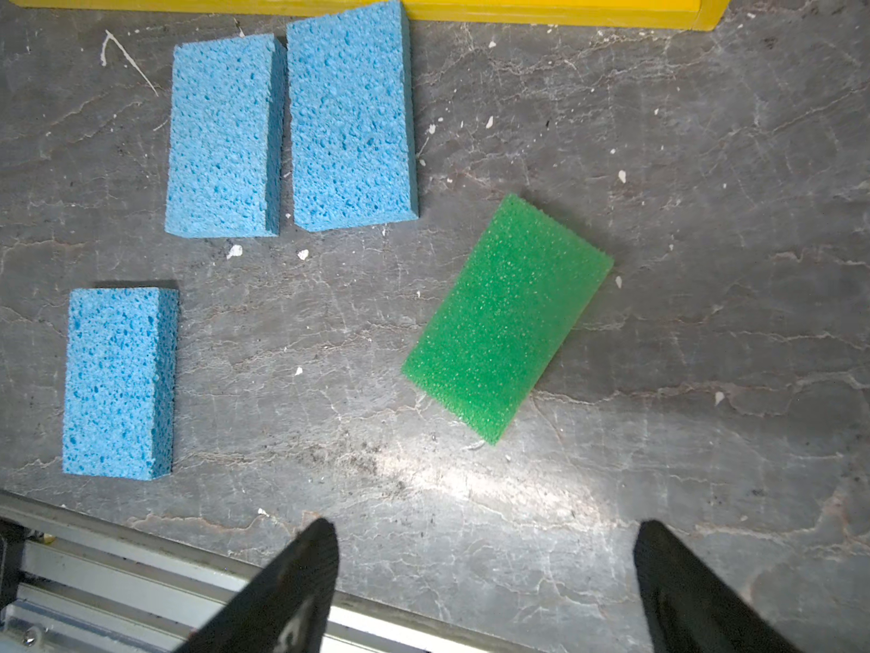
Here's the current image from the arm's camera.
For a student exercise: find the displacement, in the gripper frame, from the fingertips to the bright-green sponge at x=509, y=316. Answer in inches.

0.5 inches right, 0.1 inches up and 4.6 inches forward

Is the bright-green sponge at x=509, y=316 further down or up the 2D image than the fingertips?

up

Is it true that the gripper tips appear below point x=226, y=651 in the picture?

no

